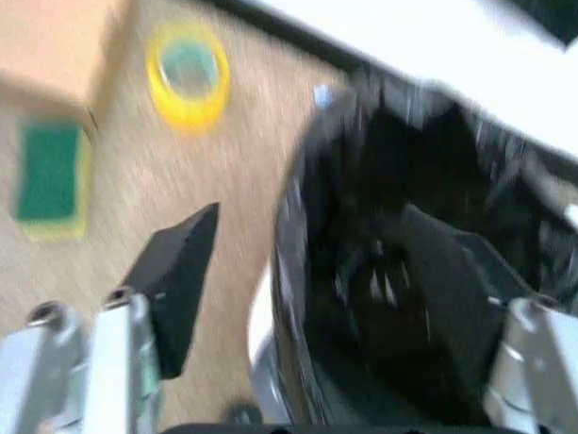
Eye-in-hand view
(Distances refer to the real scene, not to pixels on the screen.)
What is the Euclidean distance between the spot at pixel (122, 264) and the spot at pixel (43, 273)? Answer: 88mm
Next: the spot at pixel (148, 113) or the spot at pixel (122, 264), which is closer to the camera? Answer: The spot at pixel (122, 264)
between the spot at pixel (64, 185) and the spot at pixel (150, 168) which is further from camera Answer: The spot at pixel (150, 168)
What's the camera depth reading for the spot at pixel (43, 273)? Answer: 374mm
